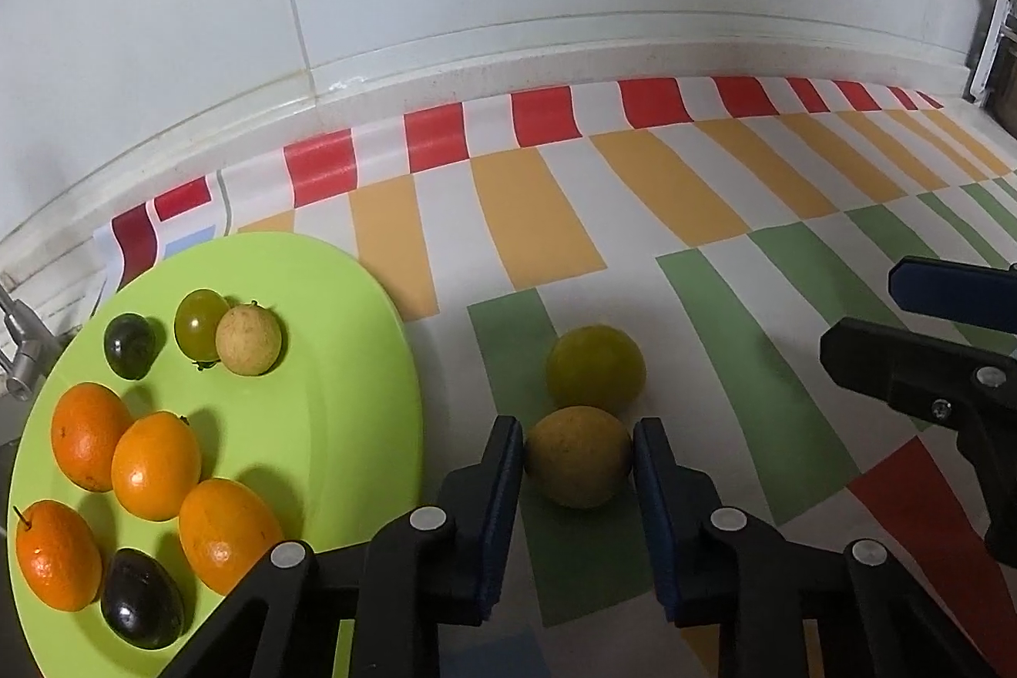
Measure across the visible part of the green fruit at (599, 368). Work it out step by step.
Physical span ≈ 2.9 cm
Endpoints: (547, 360), (645, 375)
Span in pixels = √((645 − 547)² + (375 − 360)²) = 99 px
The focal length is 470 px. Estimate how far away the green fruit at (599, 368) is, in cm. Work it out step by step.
Depth = focal length × physical span / span in pixels = 470 × 2.9 / 99 = 13.8 cm
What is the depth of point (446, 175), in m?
0.235
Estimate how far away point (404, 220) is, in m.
0.210
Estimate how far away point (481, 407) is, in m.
0.145
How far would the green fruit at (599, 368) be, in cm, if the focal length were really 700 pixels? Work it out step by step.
Depth = focal length × physical span / span in pixels = 700 × 2.9 / 99 = 20.5 cm
